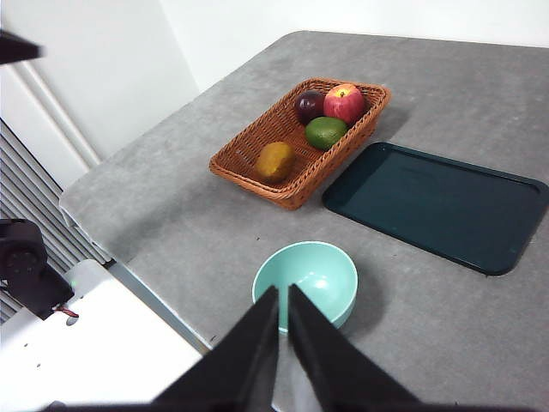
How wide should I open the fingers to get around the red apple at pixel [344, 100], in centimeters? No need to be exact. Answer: 7 centimeters
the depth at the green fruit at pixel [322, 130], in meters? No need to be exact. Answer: 0.63 meters
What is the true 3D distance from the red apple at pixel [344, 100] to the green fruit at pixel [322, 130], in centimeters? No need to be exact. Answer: 6 centimeters
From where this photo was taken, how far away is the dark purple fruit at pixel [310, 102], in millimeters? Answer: 675 millimeters
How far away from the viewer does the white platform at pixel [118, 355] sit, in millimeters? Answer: 497 millimeters
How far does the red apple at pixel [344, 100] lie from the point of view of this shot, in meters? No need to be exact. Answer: 0.64 meters
